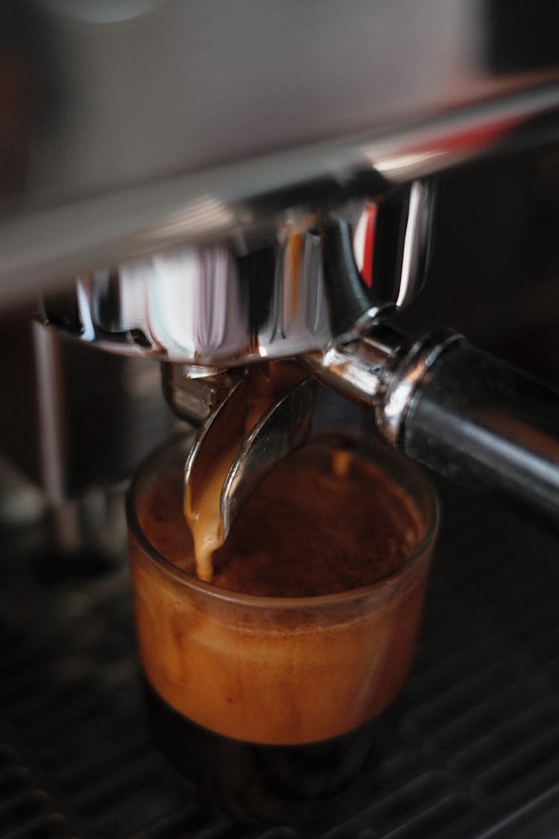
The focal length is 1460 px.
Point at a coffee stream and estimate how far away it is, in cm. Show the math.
Location: (215, 478)
Edge pixels: (197, 576), (276, 362)
Size in the image = √((276 − 197)² + (576 − 362)²) = 228 px
Real size ≈ 4.3 cm
Depth = focal length × real size ÷ size in the image = 1460 × 4.3 ÷ 228 = 27.5 cm
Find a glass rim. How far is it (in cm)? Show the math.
Location: (261, 598)
Edge pixels: (136, 541), (422, 555)
Size in the image = √((422 − 136)² + (555 − 541)²) = 286 px
Real size ≈ 5.6 cm
Depth = focal length × real size ÷ size in the image = 1460 × 5.6 ÷ 286 = 28.6 cm
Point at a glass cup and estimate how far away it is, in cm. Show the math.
Location: (271, 666)
Edge pixels: (228, 807), (362, 451)
Size in the image = √((362 − 228)² + (807 − 451)²) = 380 px
Real size ≈ 7.7 cm
Depth = focal length × real size ÷ size in the image = 1460 × 7.7 ÷ 380 = 29.6 cm
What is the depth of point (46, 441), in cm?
32.4
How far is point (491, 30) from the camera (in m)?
0.253
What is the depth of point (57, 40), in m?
0.239
